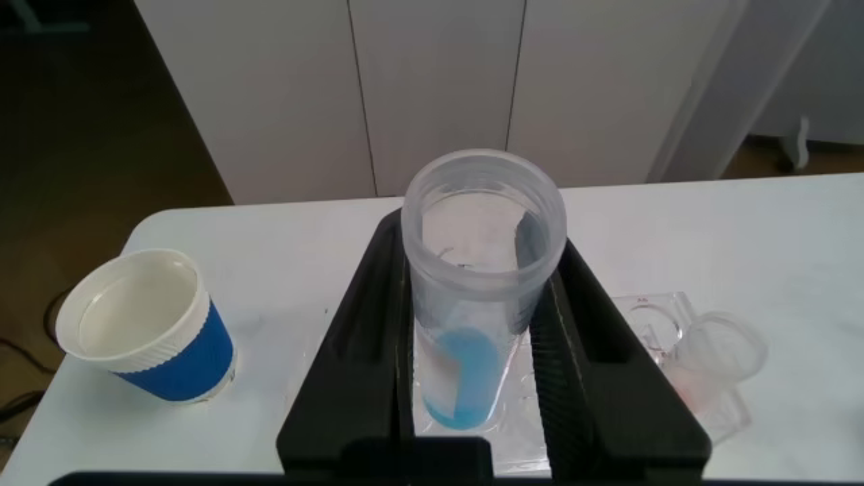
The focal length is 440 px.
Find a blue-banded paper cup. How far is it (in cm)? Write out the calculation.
Position in the image: (139, 321)
Opposite edges: (81, 282), (235, 356)
Size in pixels = sqrt((235 - 81)^2 + (356 - 282)^2) = 171 px
Physical size: about 10.4 cm
Distance from the camera = focal length * physical size / size in pixels = 440 * 10.4 / 171 = 26.8 cm
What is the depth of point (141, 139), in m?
1.848
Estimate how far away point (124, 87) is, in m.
2.133
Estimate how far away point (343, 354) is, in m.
0.080
